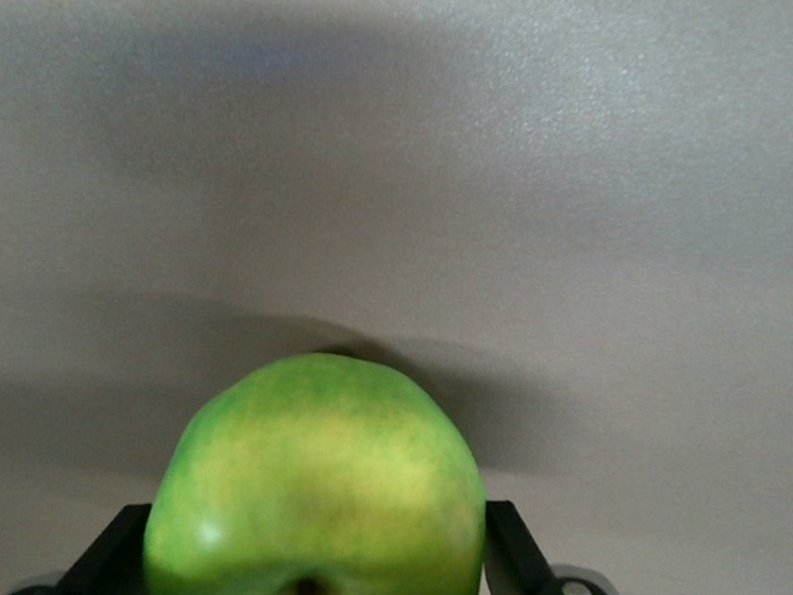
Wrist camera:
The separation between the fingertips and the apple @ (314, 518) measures 6.0 centimeters.
